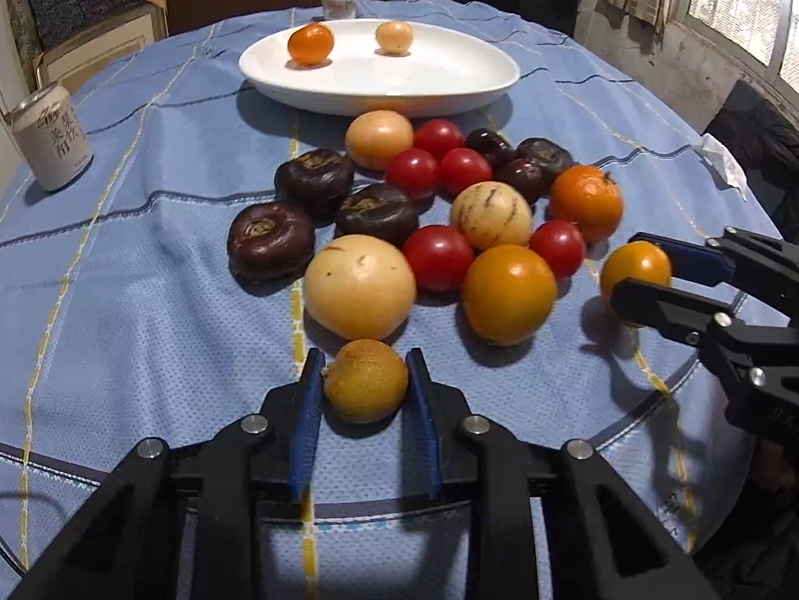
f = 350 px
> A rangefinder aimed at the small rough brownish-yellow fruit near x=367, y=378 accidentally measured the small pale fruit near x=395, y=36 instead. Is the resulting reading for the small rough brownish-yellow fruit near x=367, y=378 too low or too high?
too high
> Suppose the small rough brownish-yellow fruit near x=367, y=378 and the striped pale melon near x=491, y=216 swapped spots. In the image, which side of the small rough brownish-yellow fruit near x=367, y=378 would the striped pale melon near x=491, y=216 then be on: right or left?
left
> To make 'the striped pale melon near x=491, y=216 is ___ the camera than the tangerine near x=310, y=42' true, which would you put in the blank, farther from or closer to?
closer to
